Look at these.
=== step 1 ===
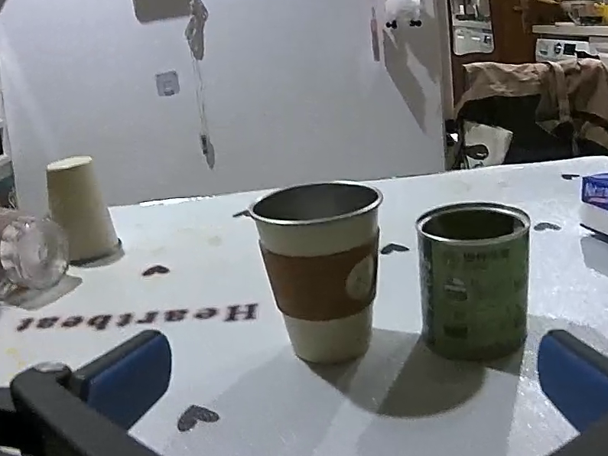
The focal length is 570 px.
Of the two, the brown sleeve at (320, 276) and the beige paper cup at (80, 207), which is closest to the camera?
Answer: brown sleeve
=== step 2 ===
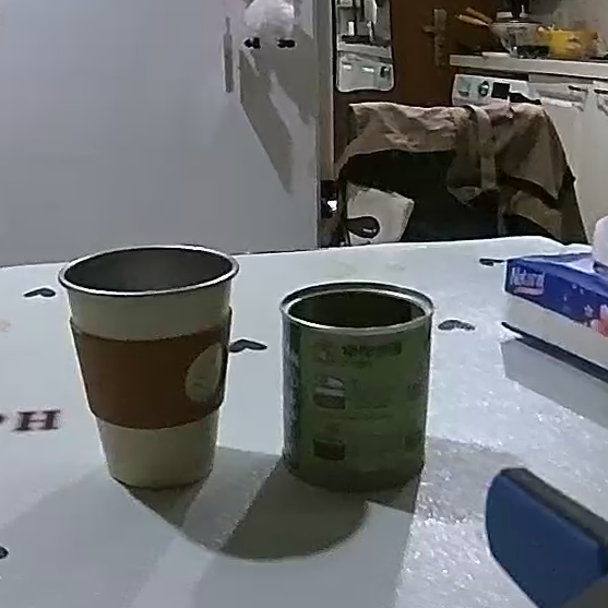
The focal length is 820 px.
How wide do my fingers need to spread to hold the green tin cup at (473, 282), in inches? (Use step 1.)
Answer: 2.7
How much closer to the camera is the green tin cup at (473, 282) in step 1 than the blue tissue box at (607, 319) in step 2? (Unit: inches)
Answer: 4.9
